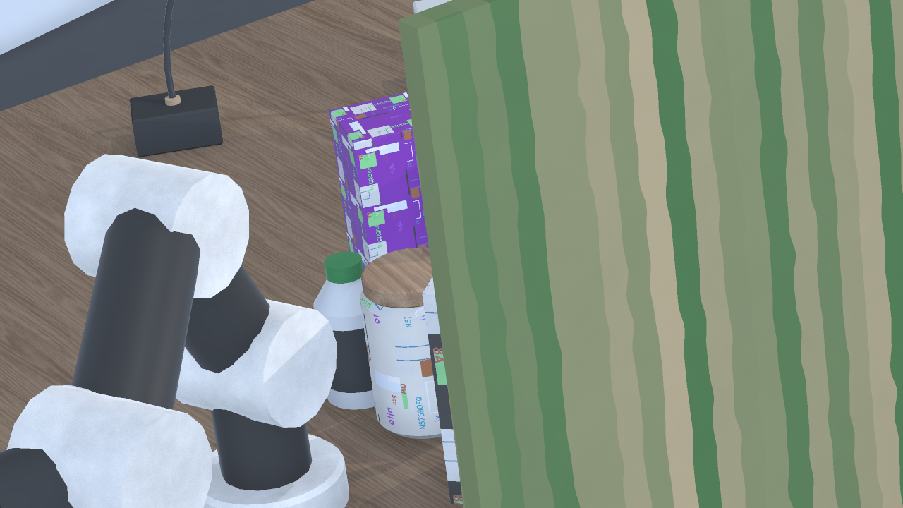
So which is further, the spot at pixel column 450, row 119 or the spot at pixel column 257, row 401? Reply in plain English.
It's the spot at pixel column 257, row 401.

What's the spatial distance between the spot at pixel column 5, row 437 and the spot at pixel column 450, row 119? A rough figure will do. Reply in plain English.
About 0.9 metres apart.

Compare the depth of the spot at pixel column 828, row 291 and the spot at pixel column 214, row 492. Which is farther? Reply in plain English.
The spot at pixel column 214, row 492 is further away.

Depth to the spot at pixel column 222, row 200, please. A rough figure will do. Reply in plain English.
Its depth is about 2.4 metres.

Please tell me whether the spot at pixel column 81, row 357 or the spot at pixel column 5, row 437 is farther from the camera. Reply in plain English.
The spot at pixel column 5, row 437 is more distant.

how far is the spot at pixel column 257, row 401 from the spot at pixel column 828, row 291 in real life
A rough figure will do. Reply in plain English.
It's about 0.5 metres.

